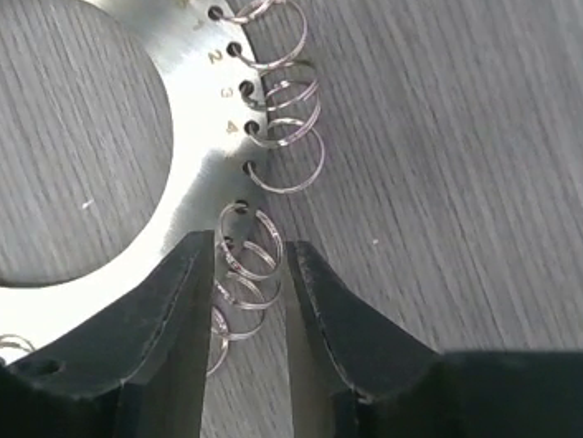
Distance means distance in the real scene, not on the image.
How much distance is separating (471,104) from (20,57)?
132 millimetres

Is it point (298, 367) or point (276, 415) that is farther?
point (276, 415)

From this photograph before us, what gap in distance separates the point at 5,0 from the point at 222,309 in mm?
109

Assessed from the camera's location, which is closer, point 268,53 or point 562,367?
point 562,367

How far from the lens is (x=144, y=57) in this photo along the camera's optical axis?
7.18 inches

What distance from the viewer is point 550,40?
0.623ft

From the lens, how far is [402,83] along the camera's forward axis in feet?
0.618

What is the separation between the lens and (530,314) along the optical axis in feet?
0.653

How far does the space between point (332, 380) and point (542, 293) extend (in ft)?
0.478

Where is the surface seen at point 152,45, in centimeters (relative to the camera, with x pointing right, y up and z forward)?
(-4.0, 5.0, 18.1)

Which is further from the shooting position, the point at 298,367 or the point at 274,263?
the point at 274,263

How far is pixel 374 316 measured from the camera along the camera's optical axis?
0.098 m

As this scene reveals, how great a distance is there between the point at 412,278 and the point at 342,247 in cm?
2.3

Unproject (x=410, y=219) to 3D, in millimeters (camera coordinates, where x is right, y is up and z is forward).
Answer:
(35, 0, 193)

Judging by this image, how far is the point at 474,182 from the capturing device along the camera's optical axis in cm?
19.3

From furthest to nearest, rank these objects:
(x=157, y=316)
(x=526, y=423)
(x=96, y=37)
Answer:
(x=96, y=37) → (x=157, y=316) → (x=526, y=423)

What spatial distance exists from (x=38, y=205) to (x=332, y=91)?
0.302 ft

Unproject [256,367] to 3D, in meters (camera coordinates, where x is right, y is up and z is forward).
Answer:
(-0.010, -0.044, 0.195)

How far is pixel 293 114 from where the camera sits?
187 mm

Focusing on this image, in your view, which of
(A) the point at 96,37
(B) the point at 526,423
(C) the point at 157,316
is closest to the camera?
(B) the point at 526,423

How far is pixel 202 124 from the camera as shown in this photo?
0.185 metres

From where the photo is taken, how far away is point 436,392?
0.041 metres

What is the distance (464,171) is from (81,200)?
113mm
